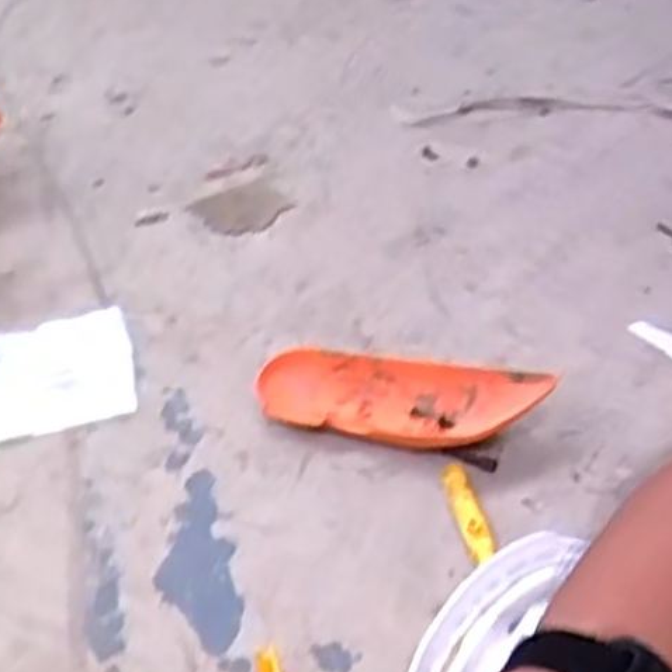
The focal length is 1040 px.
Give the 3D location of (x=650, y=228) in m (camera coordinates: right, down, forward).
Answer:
(0.444, -0.152, 1.457)

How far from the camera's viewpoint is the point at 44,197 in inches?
66.88

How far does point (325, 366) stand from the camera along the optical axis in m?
1.189

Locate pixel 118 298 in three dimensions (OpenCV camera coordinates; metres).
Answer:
(-0.291, -0.049, 1.435)

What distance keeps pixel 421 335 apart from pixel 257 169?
536mm

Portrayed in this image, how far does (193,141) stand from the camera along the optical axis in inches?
72.43

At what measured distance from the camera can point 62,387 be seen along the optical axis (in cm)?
128.6

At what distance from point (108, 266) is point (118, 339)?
0.613ft

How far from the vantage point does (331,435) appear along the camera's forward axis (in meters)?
1.126

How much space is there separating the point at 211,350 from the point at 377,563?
448 millimetres

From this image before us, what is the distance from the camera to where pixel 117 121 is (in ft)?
6.428

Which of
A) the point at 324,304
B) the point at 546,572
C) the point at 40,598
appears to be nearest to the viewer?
the point at 546,572

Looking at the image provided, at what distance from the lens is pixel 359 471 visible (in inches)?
42.79

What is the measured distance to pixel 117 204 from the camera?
168.2cm

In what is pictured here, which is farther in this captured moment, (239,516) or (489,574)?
(239,516)

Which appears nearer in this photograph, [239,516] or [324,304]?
[239,516]

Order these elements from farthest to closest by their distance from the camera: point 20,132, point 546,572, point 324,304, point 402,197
point 20,132 > point 402,197 > point 324,304 > point 546,572

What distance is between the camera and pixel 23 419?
1.237m

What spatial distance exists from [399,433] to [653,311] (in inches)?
15.03

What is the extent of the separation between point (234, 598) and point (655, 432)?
47.0 cm

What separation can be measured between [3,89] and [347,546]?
1.616 m

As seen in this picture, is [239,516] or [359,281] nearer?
[239,516]

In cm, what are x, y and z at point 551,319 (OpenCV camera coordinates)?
(27.2, -2.0, 130.1)
